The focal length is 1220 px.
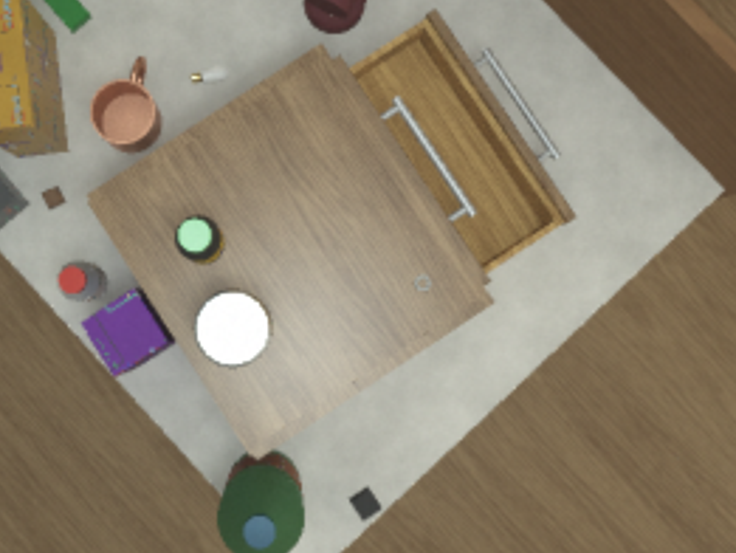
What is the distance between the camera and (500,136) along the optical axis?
55.87 inches

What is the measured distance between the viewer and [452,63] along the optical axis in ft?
4.651

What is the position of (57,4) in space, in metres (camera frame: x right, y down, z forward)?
(-0.375, -0.329, 1.445)

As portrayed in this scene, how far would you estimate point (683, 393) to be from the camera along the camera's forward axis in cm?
246.5

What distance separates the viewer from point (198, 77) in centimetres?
146.1

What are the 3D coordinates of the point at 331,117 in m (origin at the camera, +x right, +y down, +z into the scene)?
(-0.039, -0.167, 1.279)

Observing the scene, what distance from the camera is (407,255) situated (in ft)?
4.201

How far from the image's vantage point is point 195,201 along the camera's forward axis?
4.155ft

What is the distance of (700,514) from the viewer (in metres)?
2.461

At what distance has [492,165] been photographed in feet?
4.864

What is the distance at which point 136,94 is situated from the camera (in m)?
1.466
